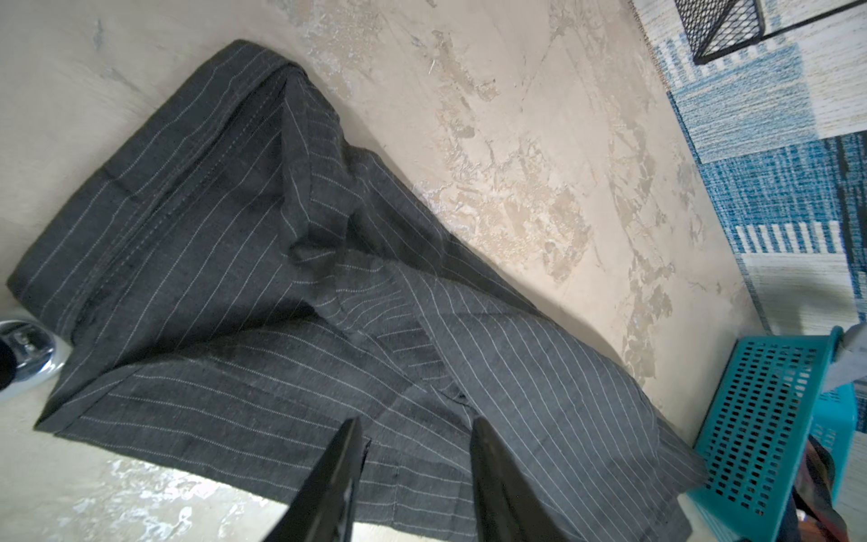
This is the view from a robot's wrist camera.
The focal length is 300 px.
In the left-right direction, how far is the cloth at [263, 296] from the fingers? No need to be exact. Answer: Left by 0.09 m
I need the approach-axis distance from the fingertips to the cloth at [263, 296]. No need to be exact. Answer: Approx. 0.10 m
